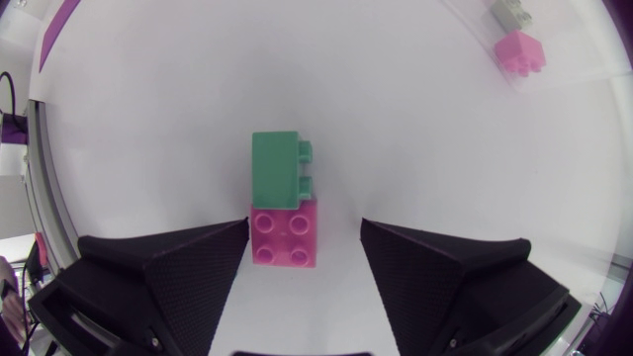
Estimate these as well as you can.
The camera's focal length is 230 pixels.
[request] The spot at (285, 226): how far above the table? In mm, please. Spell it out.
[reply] twenty-one millimetres
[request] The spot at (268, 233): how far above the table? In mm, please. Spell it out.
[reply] twenty-one millimetres
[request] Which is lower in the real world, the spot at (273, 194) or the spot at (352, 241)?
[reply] the spot at (352, 241)
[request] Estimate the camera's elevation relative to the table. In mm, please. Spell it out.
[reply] one hundred twenty millimetres
